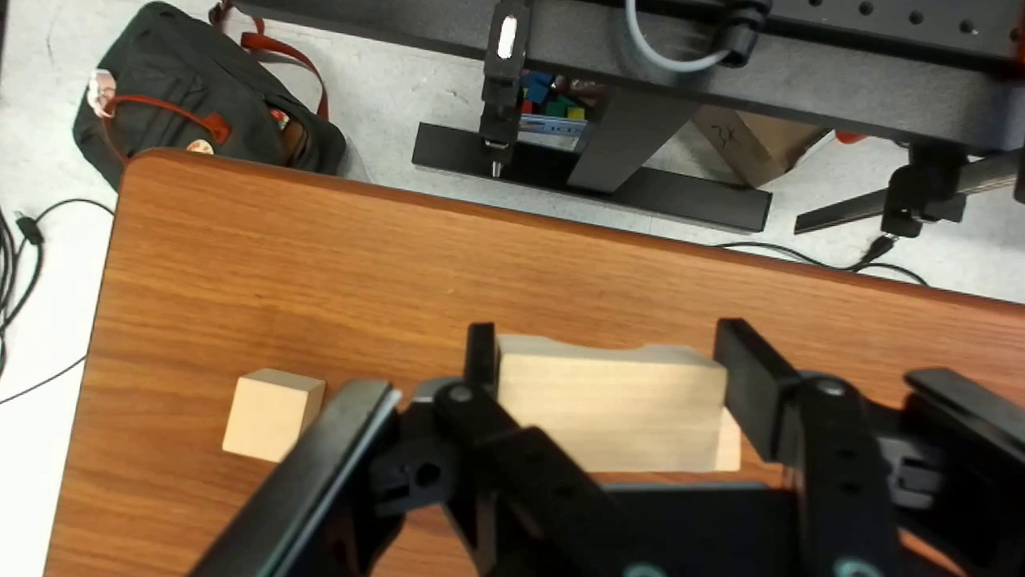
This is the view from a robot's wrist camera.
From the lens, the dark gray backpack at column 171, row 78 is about 33.3 inches away.
